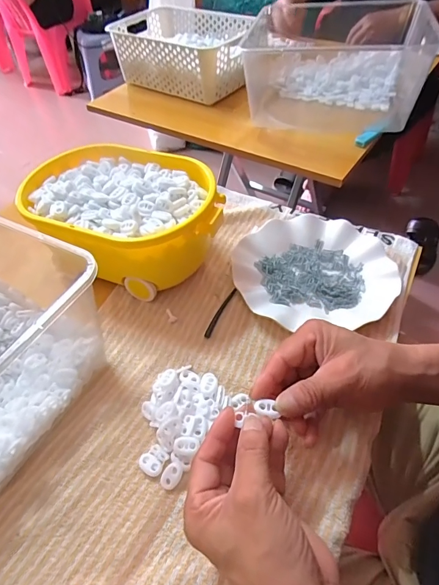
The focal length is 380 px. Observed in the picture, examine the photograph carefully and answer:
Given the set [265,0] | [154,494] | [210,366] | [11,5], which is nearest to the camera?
[154,494]

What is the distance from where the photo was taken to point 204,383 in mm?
371

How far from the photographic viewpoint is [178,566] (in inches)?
11.37

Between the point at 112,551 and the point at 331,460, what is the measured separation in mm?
194

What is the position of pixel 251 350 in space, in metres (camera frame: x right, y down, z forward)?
(0.034, 0.062, 0.411)

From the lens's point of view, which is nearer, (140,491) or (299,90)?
(140,491)

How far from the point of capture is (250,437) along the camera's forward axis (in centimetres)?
27.2

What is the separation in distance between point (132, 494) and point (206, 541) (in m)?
0.101

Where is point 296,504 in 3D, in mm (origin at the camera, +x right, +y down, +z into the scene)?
(63, 173, 315)

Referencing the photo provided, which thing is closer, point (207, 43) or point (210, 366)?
point (210, 366)

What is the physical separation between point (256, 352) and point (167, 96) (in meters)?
0.683

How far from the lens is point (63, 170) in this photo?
50.0 cm

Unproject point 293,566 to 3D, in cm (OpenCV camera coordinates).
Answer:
(4.2, 15.5, 21.8)

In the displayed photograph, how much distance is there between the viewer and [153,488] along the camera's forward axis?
1.070 ft

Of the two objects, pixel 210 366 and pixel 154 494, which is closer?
pixel 154 494

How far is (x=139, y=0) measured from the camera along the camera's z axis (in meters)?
2.228

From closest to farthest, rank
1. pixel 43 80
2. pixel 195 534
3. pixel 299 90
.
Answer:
pixel 195 534 < pixel 299 90 < pixel 43 80

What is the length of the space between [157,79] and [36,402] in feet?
2.451

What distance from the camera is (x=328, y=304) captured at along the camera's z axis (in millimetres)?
437

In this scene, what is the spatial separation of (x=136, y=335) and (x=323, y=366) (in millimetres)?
212

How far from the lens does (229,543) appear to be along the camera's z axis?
234mm

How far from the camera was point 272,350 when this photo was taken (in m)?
0.409

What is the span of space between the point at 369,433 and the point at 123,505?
0.222 metres
